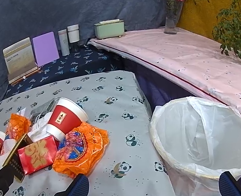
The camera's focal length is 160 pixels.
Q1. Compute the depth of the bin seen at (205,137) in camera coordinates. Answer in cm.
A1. 39.3 centimetres

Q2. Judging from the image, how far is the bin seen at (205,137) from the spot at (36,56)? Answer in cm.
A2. 110.8 centimetres

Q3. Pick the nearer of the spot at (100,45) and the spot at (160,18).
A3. the spot at (100,45)

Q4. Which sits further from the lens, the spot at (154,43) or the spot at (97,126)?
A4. the spot at (154,43)

